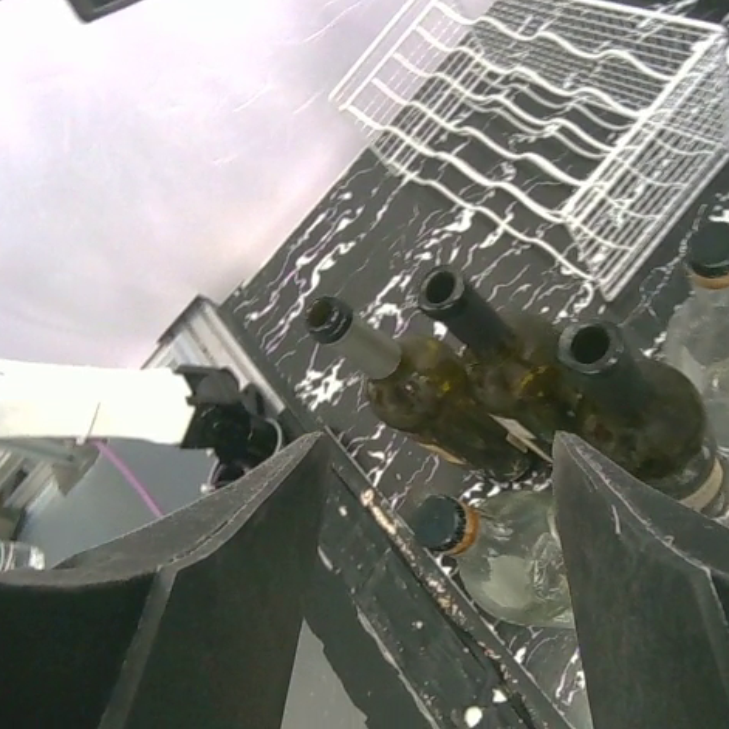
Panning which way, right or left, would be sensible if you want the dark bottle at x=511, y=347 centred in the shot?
right
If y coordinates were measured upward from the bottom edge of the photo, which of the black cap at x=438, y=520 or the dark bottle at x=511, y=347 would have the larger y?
the dark bottle
